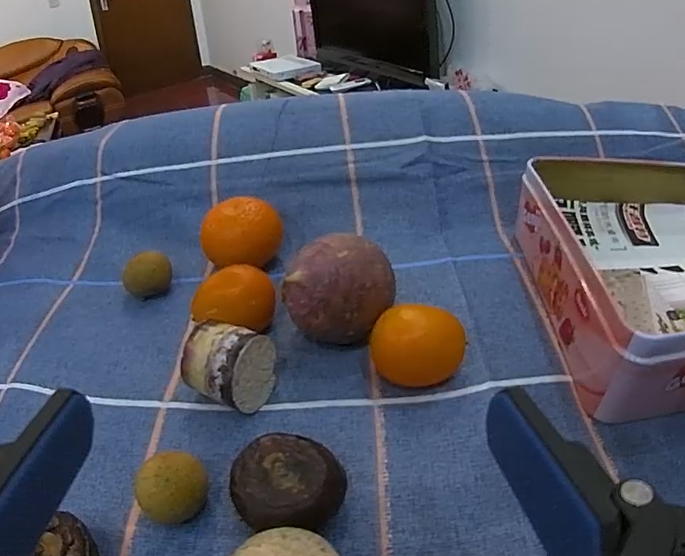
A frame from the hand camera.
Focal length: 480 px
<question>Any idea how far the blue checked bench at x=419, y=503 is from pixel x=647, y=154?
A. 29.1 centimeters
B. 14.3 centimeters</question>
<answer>A. 29.1 centimeters</answer>
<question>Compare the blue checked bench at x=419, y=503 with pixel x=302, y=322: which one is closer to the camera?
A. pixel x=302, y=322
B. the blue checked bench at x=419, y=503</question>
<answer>B. the blue checked bench at x=419, y=503</answer>
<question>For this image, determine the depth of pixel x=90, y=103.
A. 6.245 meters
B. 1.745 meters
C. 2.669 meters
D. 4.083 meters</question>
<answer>C. 2.669 meters</answer>
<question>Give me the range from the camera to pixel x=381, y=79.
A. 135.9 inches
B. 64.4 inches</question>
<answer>B. 64.4 inches</answer>
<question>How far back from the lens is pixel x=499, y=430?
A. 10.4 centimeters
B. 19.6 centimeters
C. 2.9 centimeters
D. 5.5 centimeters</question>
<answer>A. 10.4 centimeters</answer>
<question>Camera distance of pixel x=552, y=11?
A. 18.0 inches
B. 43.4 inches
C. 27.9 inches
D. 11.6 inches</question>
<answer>B. 43.4 inches</answer>
